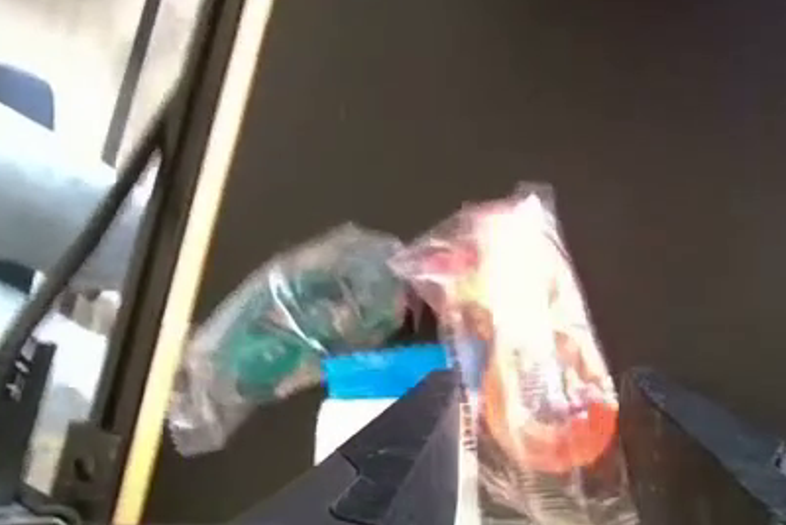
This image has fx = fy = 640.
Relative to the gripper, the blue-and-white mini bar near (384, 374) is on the left.
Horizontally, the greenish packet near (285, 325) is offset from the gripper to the left.
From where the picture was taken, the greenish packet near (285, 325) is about 13.8 cm away.
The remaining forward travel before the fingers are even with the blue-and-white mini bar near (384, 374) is 1.8 cm.
